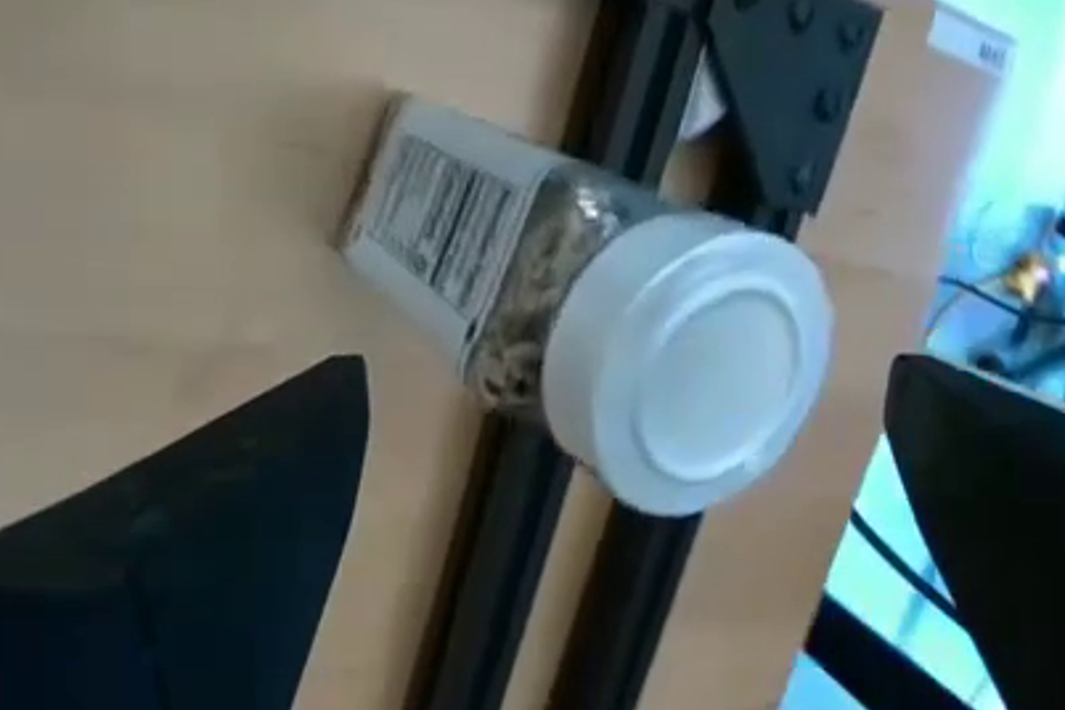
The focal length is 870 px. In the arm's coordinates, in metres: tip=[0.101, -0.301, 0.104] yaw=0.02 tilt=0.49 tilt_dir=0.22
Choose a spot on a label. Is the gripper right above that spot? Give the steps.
Label: pixel (422, 210)
Spot straight below the gripper: (498, 304)
Gap right in the image ≈ 0.000 m
Gap up in the image ≈ 0.008 m
Image right, in the arm's axes = (cos(yaw), sin(yaw)) = (cos(0.02), sin(0.02)) = (1.000, 0.020)
Image up, in the arm's axes = (-sin(yaw), cos(yaw)) = (-0.020, 1.000)
Move = gap right · image right + gap up · image up = 0.000 · (1.000, 0.020) + 0.008 · (-0.020, 1.000) = (0.000, 0.008) m
Target = tip + move = (0.101, -0.301) + (0.000, 0.008) = (0.101, -0.293) m
Distance to move = √(0.000² + 0.008²) = 0.008 m
Lined up (within 0.02 m)? 0.008 < 0.02, so yes
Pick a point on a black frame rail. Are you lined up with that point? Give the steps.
Black frame rail: pixel (504, 552)
Spot straight below the gripper: (498, 304)
Gap right in the image ≈ 0.030 m
Gap up in the image ≈ -0.099 m
Image right, in the arm's axes = (cos(yaw), sin(yaw)) = (cos(0.02), sin(0.02)) = (1.000, 0.020)
Image up, in the arm's axes = (-sin(yaw), cos(yaw)) = (-0.020, 1.000)
Move = gap right · image right + gap up · image up = 0.030 · (1.000, 0.020) + (-0.099) · (-0.020, 1.000) = (0.032, -0.098) m
Target = tip + move = (0.101, -0.301) + (0.032, -0.098) = (0.133, -0.399) m
Distance to move = √(0.032² + (-0.098)²) = 0.103 m
Lined up (within 0.02 m)? 0.103 ≥ 0.02, so no
